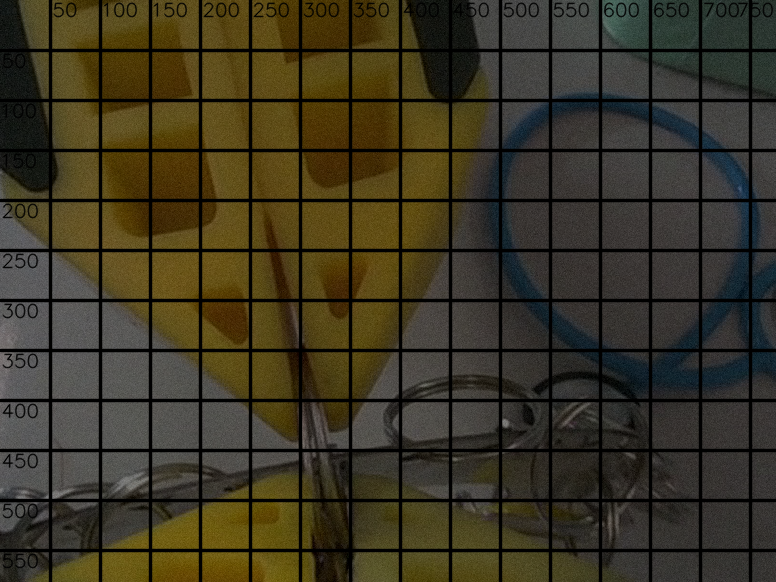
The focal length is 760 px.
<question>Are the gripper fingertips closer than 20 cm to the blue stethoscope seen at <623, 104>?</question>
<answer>no</answer>
